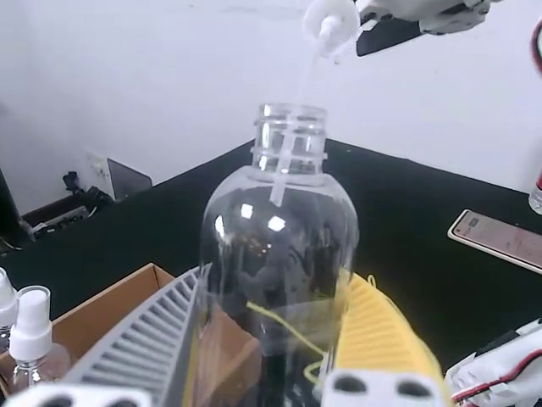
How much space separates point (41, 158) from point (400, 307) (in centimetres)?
171.9

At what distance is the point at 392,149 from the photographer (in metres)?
0.706

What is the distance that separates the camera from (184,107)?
1.035 meters

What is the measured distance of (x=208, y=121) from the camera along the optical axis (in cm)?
99.9

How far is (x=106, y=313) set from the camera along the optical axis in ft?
1.166

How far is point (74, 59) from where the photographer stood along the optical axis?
1264 millimetres

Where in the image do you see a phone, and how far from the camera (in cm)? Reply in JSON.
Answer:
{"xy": [495, 238], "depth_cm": 50.8}

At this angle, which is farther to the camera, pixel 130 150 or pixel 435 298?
pixel 130 150

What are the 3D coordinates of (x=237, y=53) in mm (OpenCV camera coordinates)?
(-51, -314, 836)

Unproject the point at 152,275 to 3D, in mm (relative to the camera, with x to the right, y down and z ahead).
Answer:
(-111, 78, 393)

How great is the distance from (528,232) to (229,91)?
0.650 m

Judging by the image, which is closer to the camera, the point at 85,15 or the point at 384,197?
the point at 384,197

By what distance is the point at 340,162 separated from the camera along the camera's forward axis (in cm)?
73.3

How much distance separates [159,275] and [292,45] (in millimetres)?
533

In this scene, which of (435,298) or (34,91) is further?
(34,91)

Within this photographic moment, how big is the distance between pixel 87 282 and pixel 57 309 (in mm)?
47

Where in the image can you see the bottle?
(279, 255)

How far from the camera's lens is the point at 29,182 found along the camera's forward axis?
1.690 meters

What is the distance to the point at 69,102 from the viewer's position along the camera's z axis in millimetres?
1411
